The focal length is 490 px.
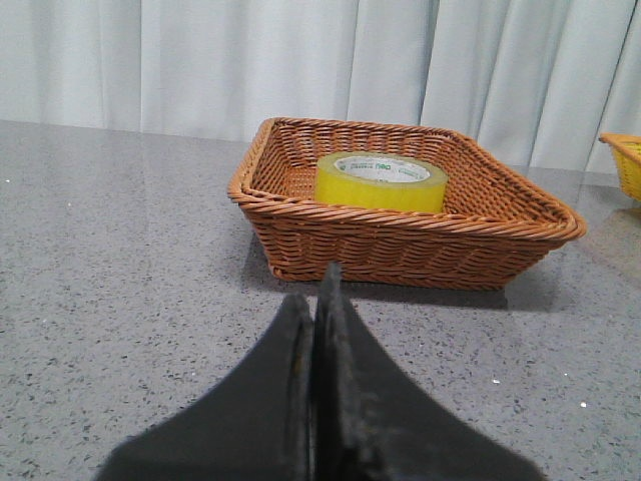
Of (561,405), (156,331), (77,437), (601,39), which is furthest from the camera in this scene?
(601,39)

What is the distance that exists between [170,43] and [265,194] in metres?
0.51

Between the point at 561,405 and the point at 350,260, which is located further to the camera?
the point at 350,260

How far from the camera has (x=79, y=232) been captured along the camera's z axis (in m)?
0.40

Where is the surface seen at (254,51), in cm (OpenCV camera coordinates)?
(-9.9, -24.8, 73.4)

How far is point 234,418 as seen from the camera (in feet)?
0.22

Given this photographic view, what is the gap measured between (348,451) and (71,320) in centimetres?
27.1

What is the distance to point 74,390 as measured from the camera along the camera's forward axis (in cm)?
23.4

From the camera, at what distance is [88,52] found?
72.5 cm

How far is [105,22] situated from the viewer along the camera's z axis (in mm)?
708

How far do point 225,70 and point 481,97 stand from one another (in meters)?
0.40

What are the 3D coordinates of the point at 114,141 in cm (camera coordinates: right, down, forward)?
(-29.5, -10.9, 70.5)

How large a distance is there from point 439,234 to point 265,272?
0.13 metres

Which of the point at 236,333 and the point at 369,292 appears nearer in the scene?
the point at 236,333

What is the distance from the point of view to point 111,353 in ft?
0.86

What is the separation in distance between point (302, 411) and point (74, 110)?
79.8 centimetres

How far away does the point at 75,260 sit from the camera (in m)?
0.36

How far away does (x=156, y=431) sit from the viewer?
0.06 m

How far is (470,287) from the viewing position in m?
0.36

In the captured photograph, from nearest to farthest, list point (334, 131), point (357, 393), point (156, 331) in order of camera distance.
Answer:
point (357, 393), point (156, 331), point (334, 131)

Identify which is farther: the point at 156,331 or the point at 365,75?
the point at 365,75

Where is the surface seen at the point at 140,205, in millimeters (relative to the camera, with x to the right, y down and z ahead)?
(-173, -12, 472)

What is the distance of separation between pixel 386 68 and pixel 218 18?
0.26 meters
